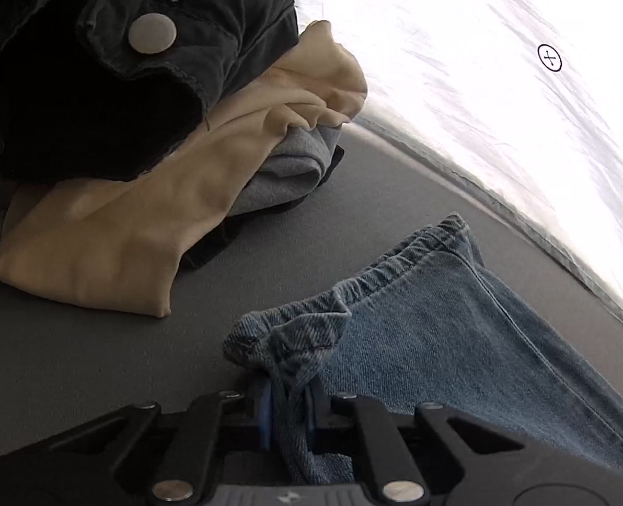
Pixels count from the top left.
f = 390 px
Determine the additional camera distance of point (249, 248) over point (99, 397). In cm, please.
10.6 cm
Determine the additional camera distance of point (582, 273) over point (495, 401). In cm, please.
17.1 cm
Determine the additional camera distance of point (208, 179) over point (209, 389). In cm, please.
4.8 cm
